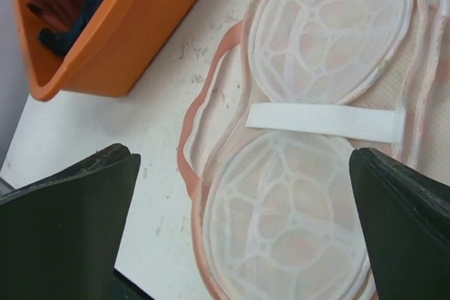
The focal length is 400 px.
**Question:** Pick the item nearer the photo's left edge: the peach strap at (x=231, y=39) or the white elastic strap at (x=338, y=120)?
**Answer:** The peach strap

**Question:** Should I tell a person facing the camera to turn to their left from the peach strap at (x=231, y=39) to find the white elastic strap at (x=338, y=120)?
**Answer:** Yes

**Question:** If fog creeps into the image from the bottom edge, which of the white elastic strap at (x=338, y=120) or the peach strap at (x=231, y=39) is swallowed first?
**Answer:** The white elastic strap

